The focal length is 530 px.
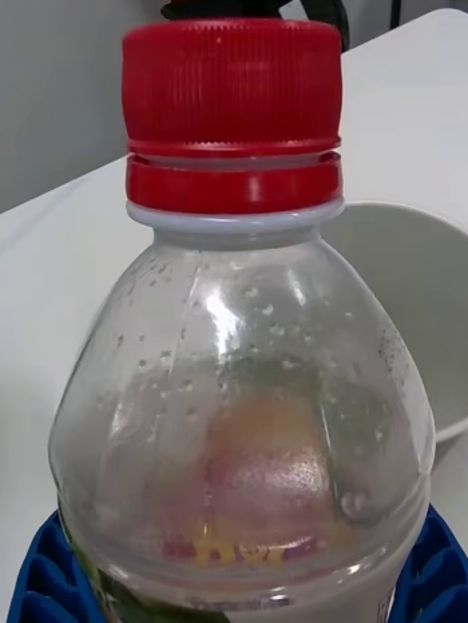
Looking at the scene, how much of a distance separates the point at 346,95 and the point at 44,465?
73.9 centimetres

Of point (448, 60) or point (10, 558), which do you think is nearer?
point (10, 558)

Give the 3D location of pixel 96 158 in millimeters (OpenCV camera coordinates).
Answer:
(-397, -443, 1534)

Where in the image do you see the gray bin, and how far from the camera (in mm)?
(460, 305), 410 mm

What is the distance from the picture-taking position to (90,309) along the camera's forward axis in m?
0.682

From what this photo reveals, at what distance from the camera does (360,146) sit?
803 mm

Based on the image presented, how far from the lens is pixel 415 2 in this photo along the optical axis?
1973 millimetres

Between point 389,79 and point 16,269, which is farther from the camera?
point 389,79

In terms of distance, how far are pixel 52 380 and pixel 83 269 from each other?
0.175 metres

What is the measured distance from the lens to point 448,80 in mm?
881

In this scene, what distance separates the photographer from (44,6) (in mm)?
1232

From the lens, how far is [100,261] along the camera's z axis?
731mm

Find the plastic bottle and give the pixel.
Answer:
(240, 425)

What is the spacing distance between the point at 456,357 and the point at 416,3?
6.622 ft

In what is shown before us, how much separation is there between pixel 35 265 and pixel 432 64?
2.447ft

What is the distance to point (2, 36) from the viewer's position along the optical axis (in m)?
1.228

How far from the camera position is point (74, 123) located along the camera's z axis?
4.718ft

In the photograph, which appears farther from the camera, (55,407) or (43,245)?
(43,245)

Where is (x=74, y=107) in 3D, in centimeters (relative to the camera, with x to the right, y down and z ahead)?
(-42.6, -54.4, 141.1)
